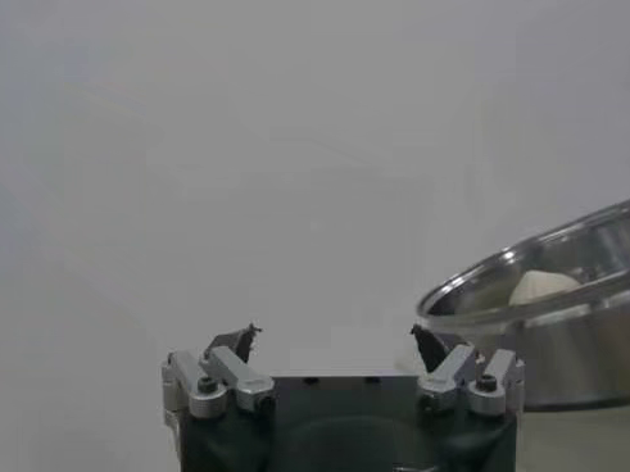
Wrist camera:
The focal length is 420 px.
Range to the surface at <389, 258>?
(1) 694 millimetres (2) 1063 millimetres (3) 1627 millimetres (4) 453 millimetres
1

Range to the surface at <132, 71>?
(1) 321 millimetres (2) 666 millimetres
2

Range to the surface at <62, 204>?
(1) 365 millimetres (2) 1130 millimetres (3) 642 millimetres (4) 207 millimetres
3

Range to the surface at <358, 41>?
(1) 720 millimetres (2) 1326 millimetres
1

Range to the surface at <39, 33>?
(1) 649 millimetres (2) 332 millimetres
1

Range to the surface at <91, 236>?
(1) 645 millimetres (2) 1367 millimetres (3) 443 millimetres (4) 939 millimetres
1

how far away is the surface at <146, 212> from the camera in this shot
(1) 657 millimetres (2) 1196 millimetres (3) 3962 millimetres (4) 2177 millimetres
1

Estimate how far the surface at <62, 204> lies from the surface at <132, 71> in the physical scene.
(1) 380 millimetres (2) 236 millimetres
2

